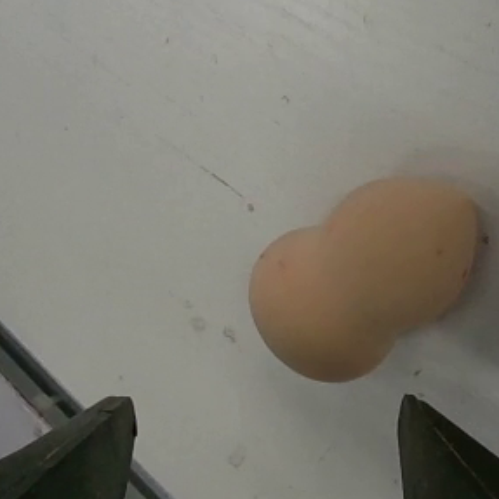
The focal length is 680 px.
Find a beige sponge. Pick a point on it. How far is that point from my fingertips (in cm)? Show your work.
Where the fingertips would meet: pixel (265, 411), depth ≈ 14.9 cm
Beige sponge: pixel (364, 277), depth ≈ 14.1 cm
Forward = object depth - fingertip depth = 14.1 - 14.9 = -0.8 cm
Right of the fingertips ≈ 2.1 cm
Down from the fingertips ≈ -2.8 cm
Total distance = sqrt(forward^2 + right^2 + down^2) = sqrt((-0.8)^2 + 2.1^2 + (-2.8)^2) = 3.6 cm
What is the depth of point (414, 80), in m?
0.148
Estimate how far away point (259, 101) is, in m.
0.179
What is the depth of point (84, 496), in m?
0.116
